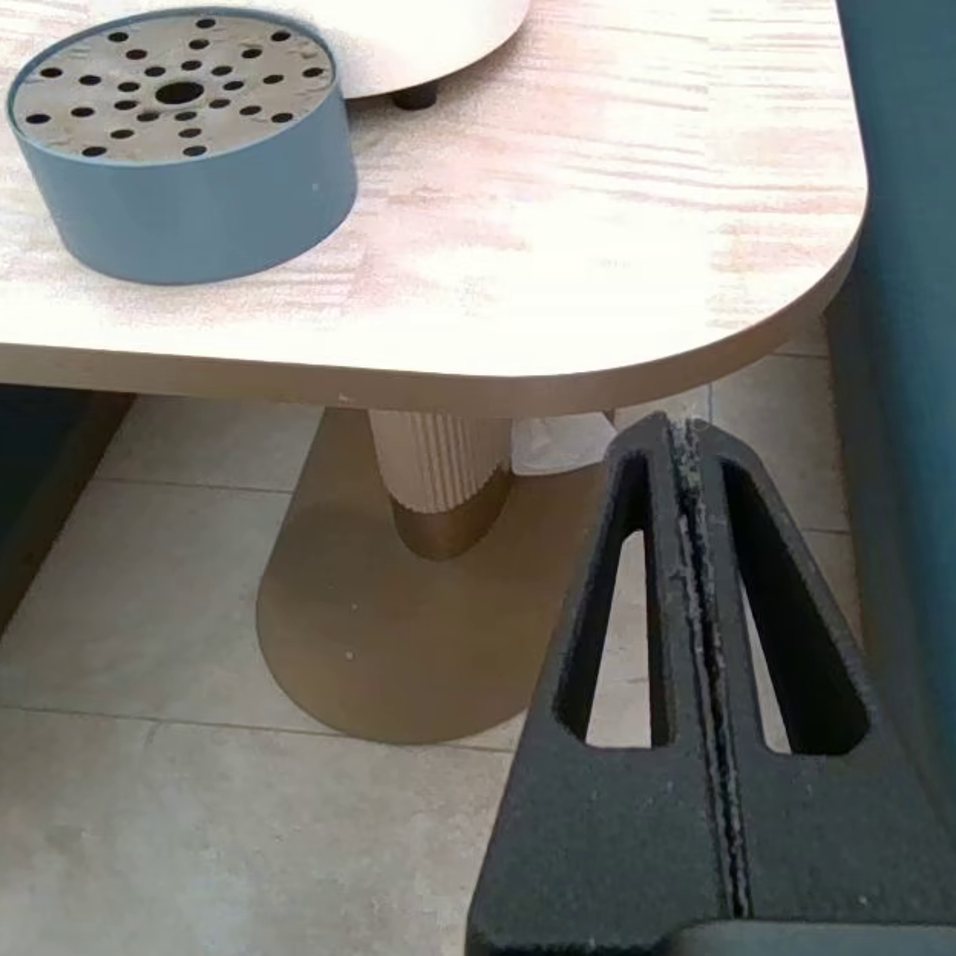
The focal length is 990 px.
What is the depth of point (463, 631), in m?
1.126
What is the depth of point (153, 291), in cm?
36.7
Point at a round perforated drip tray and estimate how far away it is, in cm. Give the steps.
Position in the image: (190, 81)
Edges: (11, 109), (331, 64)
Apparent span = √((331 - 11)² + (109 - 64)²) = 323 px
Physical span ≈ 11.7 cm
Depth = focal length × physical span / apparent span = 990 × 11.7 / 323 = 35.9 cm
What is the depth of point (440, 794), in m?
1.009
